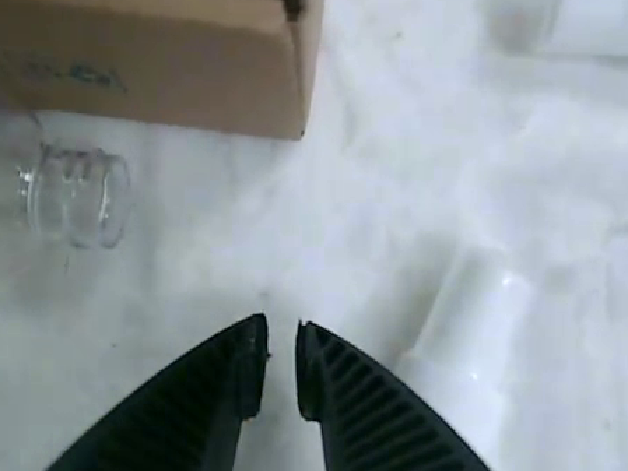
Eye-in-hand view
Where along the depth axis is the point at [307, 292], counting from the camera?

about 14.5 cm

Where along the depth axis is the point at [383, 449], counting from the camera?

about 9.6 cm

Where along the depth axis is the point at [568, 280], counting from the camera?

about 14.4 cm

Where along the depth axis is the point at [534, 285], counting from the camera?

about 14.3 cm

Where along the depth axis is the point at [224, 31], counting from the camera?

about 10.2 cm

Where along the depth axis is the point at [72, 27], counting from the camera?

about 10.9 cm

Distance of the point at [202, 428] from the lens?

about 9.9 cm

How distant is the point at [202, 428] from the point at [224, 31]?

about 6.3 cm

